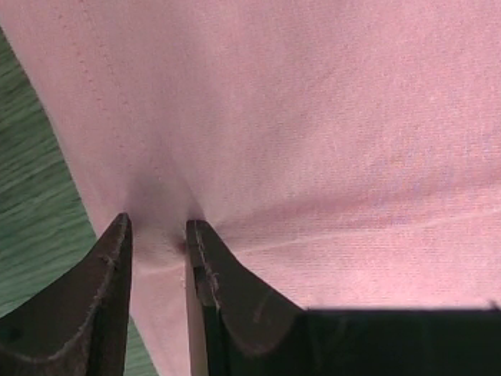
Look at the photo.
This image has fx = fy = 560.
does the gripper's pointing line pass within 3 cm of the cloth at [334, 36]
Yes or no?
No
